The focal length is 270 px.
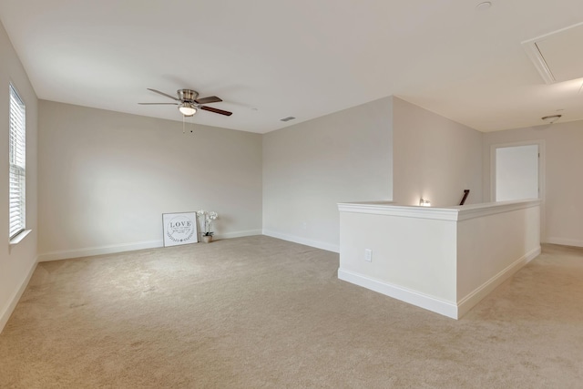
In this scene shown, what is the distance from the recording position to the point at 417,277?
8.76ft

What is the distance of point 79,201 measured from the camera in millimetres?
4559

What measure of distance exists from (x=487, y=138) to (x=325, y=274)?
18.9 feet

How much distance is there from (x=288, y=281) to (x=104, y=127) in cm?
423

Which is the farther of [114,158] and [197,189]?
[197,189]

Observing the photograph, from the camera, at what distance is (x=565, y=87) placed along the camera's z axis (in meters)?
3.67

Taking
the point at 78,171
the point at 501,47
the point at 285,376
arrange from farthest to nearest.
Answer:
the point at 78,171 → the point at 501,47 → the point at 285,376

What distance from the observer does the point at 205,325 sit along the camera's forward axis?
2.28 metres

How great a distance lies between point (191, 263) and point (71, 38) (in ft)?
9.96

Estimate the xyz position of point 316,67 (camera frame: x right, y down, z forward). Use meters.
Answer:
(0.29, -1.46, 3.11)

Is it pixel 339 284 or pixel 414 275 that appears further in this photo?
pixel 339 284

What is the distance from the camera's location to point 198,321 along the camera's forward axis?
7.72 feet

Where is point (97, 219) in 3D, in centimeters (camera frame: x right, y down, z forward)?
(-339, 43, 471)

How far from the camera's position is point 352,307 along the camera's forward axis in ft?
8.57

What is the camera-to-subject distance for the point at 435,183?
498 centimetres

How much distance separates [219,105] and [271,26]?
96.6 inches

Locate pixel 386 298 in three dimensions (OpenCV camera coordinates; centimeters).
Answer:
(100, 109, 283)

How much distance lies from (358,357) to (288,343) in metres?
0.51

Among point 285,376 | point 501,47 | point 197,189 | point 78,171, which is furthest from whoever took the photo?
point 197,189

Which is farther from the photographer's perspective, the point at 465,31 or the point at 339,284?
the point at 339,284

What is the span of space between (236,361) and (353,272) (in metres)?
1.85

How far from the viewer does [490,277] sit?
2.97 metres

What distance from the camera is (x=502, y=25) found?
229cm
